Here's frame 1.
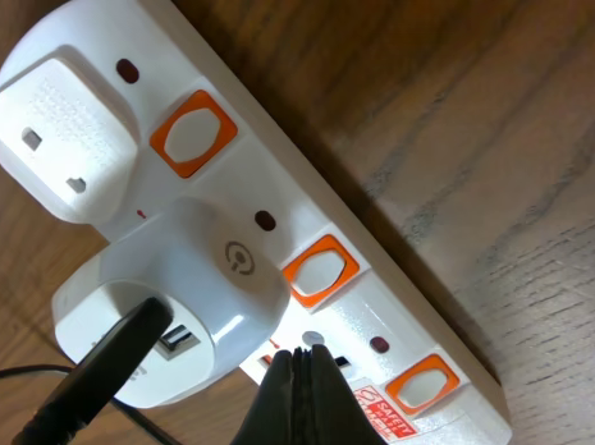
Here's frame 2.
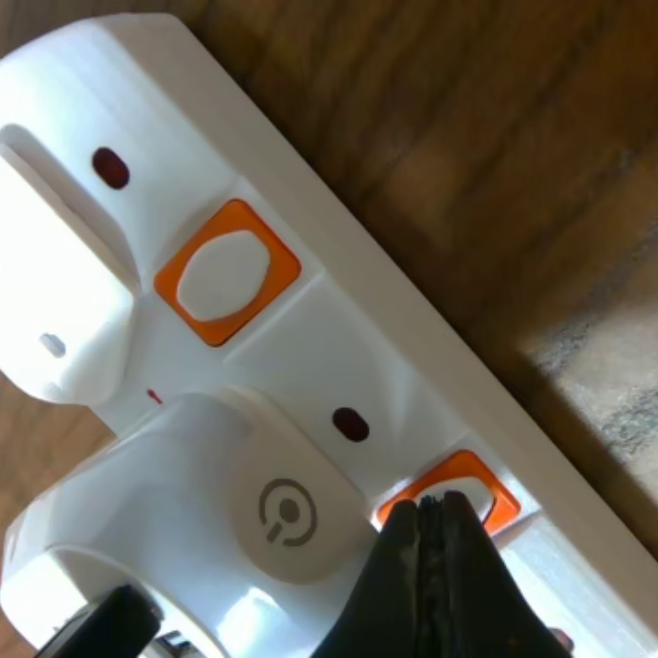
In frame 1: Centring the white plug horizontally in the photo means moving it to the right.
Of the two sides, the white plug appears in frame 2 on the left.
